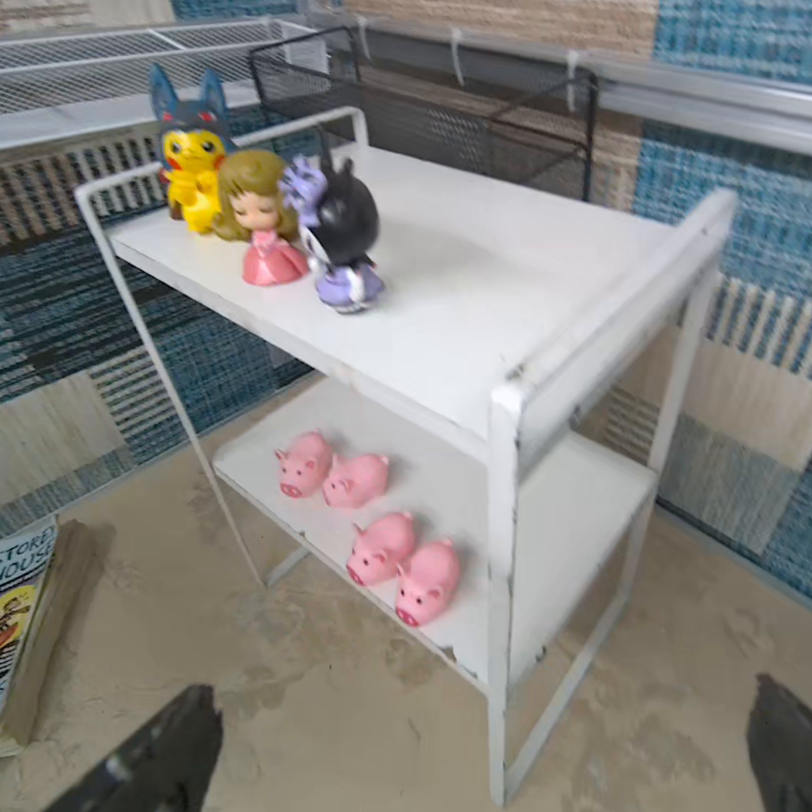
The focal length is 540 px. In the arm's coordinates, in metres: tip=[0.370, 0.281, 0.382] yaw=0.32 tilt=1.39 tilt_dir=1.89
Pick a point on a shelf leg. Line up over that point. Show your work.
Shelf leg: pixel (133, 312)
Spot straight below the gripper: below the picture
Gap right in the picture ≈ -0.211 m
Gap up in the picture ≈ 0.260 m
Picture right, in the arm's axes = (cos(yaw), sin(yaw)) = (cos(0.32), sin(0.32)) = (0.949, 0.315)
Picture up, in the arm's axes = (-sin(yaw), cos(yaw)) = (-0.315, 0.949)
Move = gap right × picture right + gap up × picture up = -0.211 × (0.949, 0.315) + 0.260 × (-0.315, 0.949) = (-0.282, 0.180) m
New position = tip + move = (0.370, 0.281) + (-0.282, 0.180) = (0.088, 0.461) m
Length of the move = √((-0.282)² + 0.180²) = 0.335 m
Lined up before the move (within 0.02 m)? 0.335 ≥ 0.02, so no
